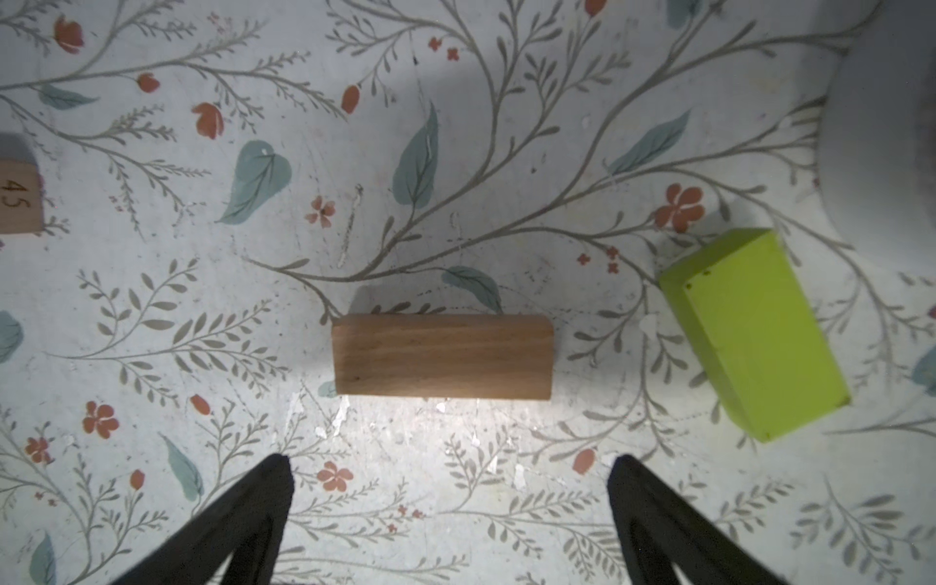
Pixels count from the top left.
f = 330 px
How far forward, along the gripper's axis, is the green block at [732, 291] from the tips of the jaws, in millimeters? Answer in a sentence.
Along the gripper's pointing direction, the green block at [732, 291] lies ahead of the fingertips by 27 millimeters.
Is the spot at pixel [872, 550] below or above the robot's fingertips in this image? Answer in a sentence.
The spot at pixel [872, 550] appears below the robot's fingertips in the image.
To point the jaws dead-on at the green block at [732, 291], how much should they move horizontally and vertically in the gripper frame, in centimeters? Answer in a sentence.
Move the gripper 8.8 centimeters to the right and 4.1 centimeters up.
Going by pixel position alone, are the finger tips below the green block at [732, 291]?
Yes.
